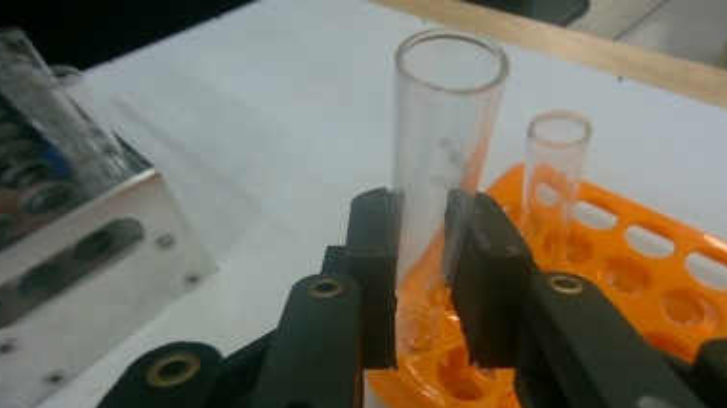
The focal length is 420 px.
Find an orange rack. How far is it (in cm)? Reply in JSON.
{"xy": [693, 290], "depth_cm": 14.4}
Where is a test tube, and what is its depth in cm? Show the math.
Pixel: (558, 138)
Endpoints: (523, 182), (577, 193)
Apparent span = √((577 - 523)² + (193 - 182)²) = 55 px
Real span ≈ 1.5 cm
Depth = focal length × real span / apparent span = 420 × 1.5 / 55 = 11.5 cm
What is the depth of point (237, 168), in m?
0.28
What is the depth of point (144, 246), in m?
0.19
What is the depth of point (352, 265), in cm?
7.7
